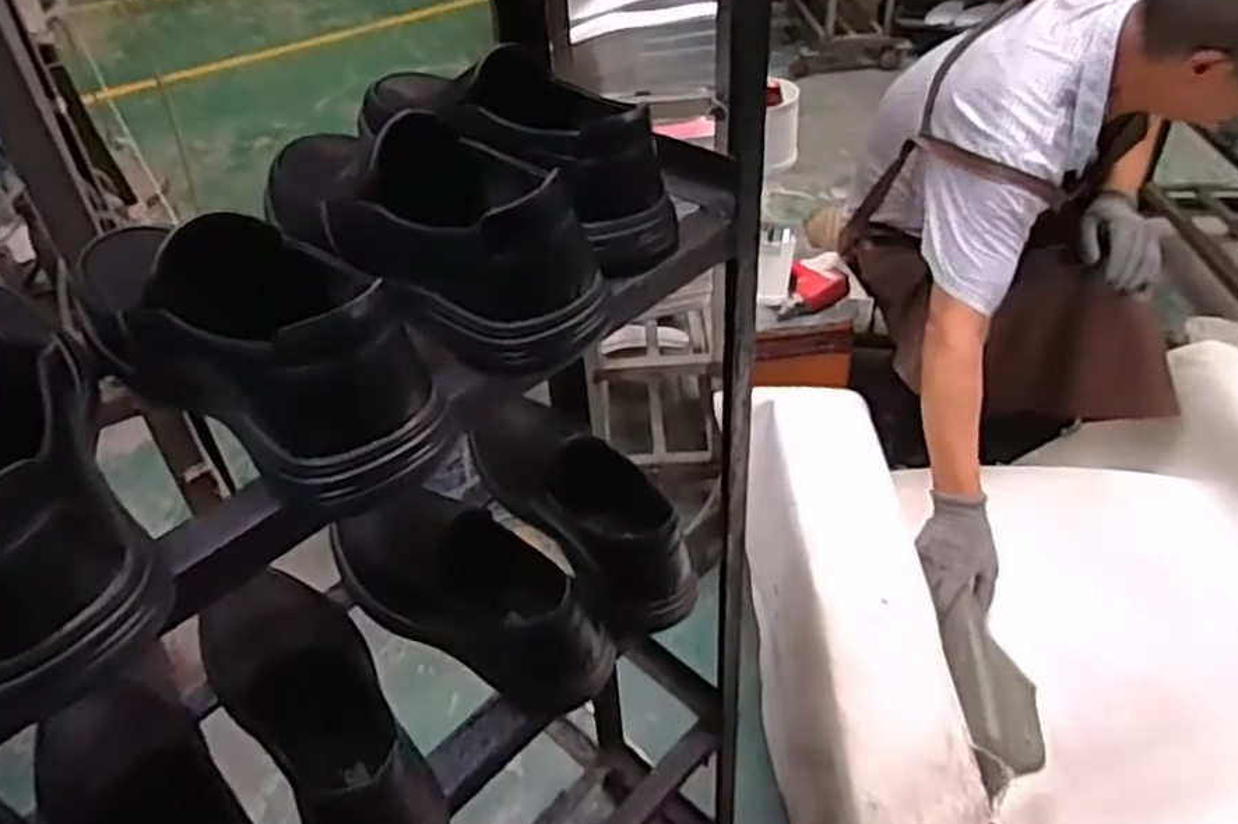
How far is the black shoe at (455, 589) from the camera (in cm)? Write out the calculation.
Edges: (336, 521), (605, 682)
Actual size across the line of sight ≈ 23.3 cm
Size in pixels = √((605 - 336)² + (682 - 521)²) = 313 px
Focal length ≈ 860 px
Distance = focal length · actual size / size in pixels = 860 · 23.3 / 313 = 64.0 cm
